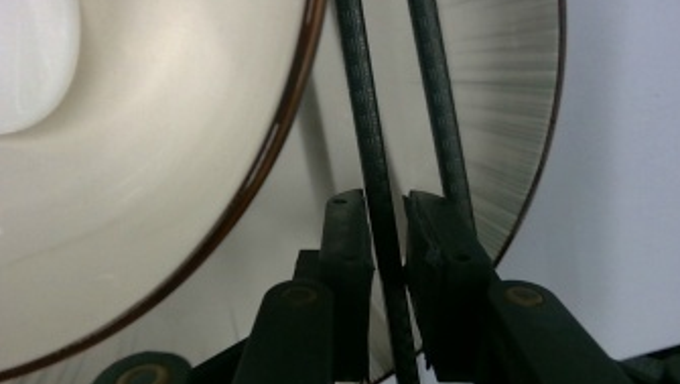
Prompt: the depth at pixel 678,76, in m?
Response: Somewhere near 0.129 m.

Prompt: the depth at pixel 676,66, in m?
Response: Somewhere near 0.128 m.

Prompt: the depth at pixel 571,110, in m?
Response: Somewhere near 0.128 m.

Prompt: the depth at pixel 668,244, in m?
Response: Somewhere near 0.145 m.

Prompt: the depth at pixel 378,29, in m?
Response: Somewhere near 0.110 m.

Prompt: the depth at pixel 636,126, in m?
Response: Somewhere near 0.132 m.

